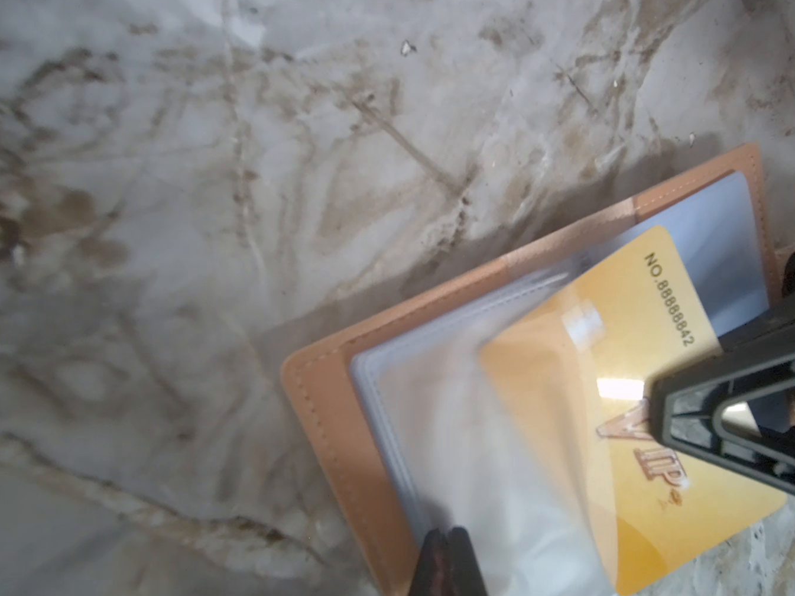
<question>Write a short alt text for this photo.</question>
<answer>A gripper holds a shiny card partly tucked into a clear sleeve on a marbled surface.</answer>
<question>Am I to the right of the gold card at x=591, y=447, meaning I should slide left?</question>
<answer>No.</answer>
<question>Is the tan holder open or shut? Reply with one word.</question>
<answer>Open</answer>
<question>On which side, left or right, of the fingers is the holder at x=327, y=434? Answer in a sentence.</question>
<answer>The answer is left.</answer>
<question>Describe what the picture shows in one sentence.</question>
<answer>Dark gripper fingers are at the edge of the view, with a yellow VIP card partly inside the clear pocket of a tan, stitched holder lying on a grey and brown marbled surface.</answer>
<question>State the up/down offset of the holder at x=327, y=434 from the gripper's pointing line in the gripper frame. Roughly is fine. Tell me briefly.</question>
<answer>A correction of 3 cm up.</answer>
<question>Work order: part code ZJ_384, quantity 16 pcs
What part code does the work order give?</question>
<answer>The part code on the work order is ZJ_384.</answer>
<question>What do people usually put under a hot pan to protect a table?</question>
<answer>A trivet or heat mat</answer>
